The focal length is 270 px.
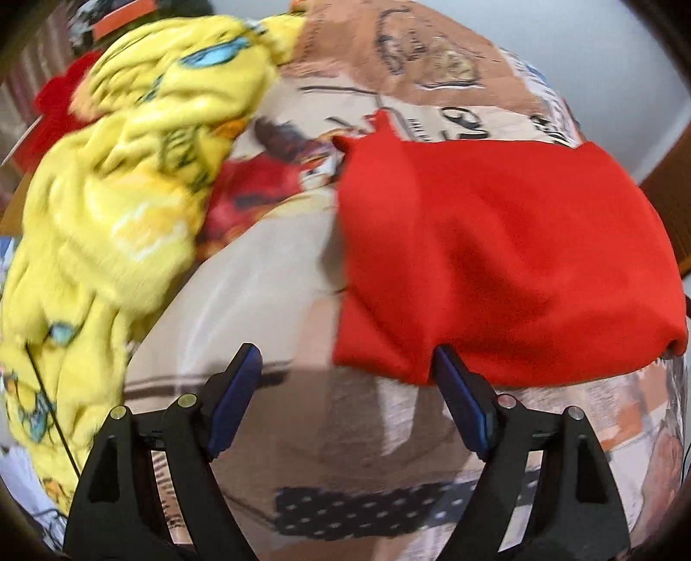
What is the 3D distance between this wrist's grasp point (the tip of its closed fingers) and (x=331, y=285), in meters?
0.04

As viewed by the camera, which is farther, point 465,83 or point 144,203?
point 465,83

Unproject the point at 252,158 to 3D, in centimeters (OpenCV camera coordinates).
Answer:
(-7.7, -9.9, 19.3)

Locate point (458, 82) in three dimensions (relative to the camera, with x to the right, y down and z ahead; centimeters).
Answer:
(18.4, -32.0, 31.7)

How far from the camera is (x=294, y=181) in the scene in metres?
0.22

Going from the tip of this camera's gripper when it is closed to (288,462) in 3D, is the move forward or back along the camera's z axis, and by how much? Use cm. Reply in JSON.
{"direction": "back", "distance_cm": 2.8}

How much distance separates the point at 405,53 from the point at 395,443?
1.535 ft

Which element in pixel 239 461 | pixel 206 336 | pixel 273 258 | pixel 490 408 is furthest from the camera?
pixel 273 258

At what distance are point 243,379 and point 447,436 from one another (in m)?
0.10

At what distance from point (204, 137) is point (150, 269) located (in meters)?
0.10

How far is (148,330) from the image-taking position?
0.13 metres

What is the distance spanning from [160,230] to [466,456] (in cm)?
20.4

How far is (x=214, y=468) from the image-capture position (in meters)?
0.10

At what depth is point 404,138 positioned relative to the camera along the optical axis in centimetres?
27.9

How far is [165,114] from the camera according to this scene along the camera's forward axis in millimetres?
128

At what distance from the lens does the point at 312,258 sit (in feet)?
0.53

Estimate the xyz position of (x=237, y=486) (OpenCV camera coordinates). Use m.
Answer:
(-0.057, 0.108, 0.097)

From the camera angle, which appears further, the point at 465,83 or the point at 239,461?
the point at 465,83

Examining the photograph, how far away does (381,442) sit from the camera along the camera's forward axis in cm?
11.0

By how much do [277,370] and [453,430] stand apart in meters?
0.09

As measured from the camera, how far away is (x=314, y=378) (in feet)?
0.39

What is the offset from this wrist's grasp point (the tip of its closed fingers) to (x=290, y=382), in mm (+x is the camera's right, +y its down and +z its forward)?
(-27, 15, -12)

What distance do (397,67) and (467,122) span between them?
0.443 feet

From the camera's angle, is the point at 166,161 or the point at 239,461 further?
the point at 166,161

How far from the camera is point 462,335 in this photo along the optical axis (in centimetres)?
11.2

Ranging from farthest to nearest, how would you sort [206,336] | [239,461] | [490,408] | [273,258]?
[273,258], [206,336], [239,461], [490,408]

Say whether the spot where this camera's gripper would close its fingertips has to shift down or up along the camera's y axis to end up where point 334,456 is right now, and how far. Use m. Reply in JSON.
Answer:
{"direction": "down", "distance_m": 0.051}
